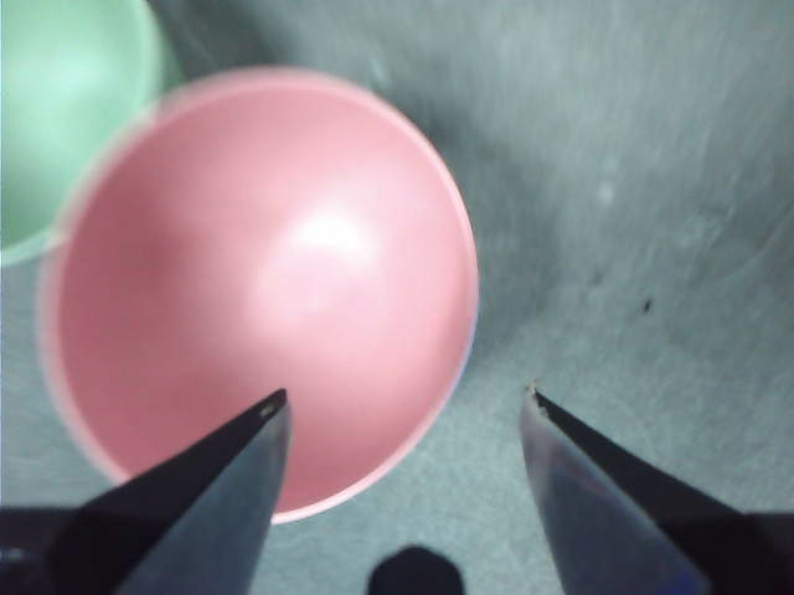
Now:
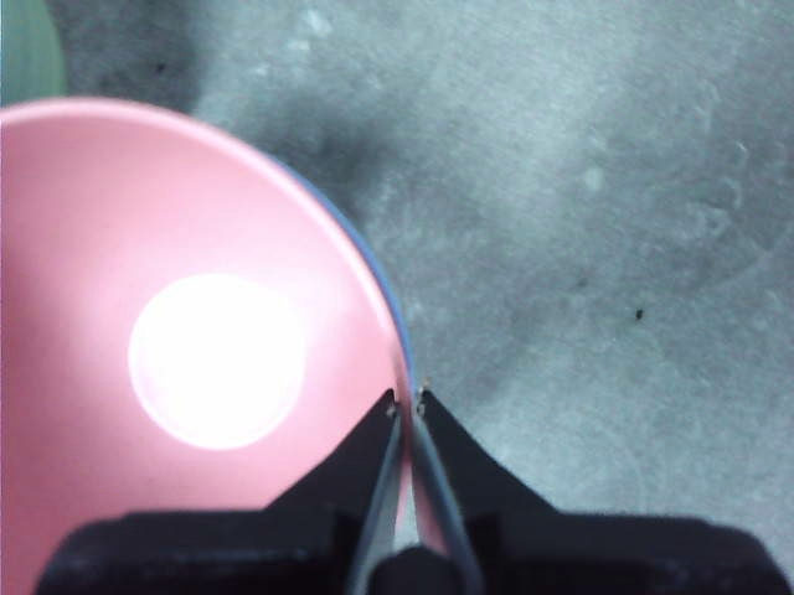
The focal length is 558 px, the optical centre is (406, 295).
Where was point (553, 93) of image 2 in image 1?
[574, 124]
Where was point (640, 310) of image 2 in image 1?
[649, 302]
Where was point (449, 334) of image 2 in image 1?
[486, 320]
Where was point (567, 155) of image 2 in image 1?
[585, 173]
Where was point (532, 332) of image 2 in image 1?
[556, 319]
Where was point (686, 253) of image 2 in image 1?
[687, 254]
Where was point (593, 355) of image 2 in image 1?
[608, 339]
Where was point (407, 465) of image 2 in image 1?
on the gripper
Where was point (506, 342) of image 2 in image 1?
[534, 327]
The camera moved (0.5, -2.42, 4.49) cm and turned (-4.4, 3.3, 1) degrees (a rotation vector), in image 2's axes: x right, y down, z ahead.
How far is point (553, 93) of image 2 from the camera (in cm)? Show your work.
Match in image 1: (574, 124)
Lens distortion: small
Corrected for the turn = (574, 124) rotated by (4.4, -3.3, -1) degrees = (540, 76)
Parallax in y = 76 - 93 = -17 px
Pixels from centre = 76 - 295 = -219 px
Depth = (focal length · move down - pixels from centre · move ahead) / parallax = (558 · (-2.42) - (-219) · 4.49) / (-17) = (-1350.36 - (-983.31)) / (-17) = -367.05 / (-17) = 21.6 cm
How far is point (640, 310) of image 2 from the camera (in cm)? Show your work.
Match in image 1: (649, 302)
Lens distortion: small
Corrected for the turn = (649, 302) rotated by (4.4, -3.3, -1) degrees = (612, 256)
Parallax in y = 256 - 310 = -54 px
Pixels from centre = 256 - 295 = -39 px
Depth = (focal length · move down - pixels from centre · move ahead) / parallax = (558 · (-2.42) - (-39) · 4.49) / (-54) = (-1350.36 - (-175.11)) / (-54) = -1175.25 / (-54) = 21.8 cm
